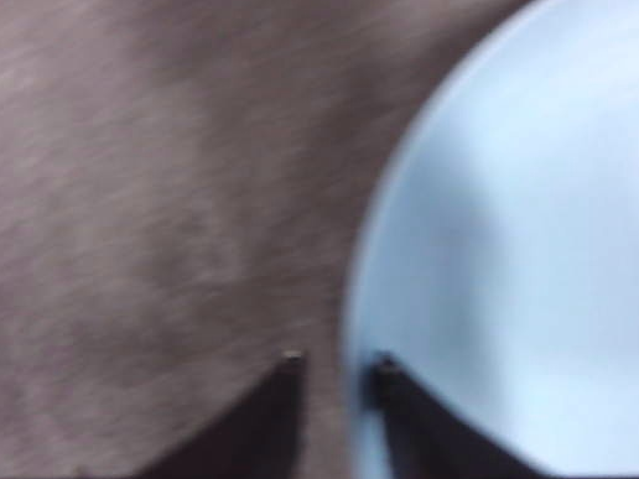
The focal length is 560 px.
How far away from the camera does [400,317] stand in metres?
0.136

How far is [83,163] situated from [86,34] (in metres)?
0.036

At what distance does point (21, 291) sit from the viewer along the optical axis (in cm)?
15.5

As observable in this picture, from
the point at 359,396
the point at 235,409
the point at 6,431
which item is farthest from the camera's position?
the point at 6,431

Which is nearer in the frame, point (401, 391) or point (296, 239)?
point (401, 391)

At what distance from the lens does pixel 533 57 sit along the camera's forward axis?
0.434ft

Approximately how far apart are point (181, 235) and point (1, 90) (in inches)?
2.52

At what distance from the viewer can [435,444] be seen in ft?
0.282

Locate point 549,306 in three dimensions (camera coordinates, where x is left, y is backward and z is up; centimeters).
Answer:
(-5.9, -14.2, -1.7)

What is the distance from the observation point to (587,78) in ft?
0.455

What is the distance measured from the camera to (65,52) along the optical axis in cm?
15.9

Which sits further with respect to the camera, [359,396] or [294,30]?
[294,30]

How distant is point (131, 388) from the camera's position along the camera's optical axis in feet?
0.494

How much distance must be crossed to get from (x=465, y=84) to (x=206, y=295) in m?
0.084

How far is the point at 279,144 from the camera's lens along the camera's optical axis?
15.3 centimetres

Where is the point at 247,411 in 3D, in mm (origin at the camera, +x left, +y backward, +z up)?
(13, -99, -30)

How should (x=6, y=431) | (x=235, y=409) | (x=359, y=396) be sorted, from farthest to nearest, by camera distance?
1. (x=6, y=431)
2. (x=359, y=396)
3. (x=235, y=409)

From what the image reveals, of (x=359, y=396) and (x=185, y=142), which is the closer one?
(x=359, y=396)

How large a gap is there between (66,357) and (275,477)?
78 millimetres

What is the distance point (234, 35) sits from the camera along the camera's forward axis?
6.15 inches

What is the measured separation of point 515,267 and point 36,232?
0.127 metres

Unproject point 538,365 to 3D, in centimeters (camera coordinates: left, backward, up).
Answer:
(-5.6, -14.1, -3.2)
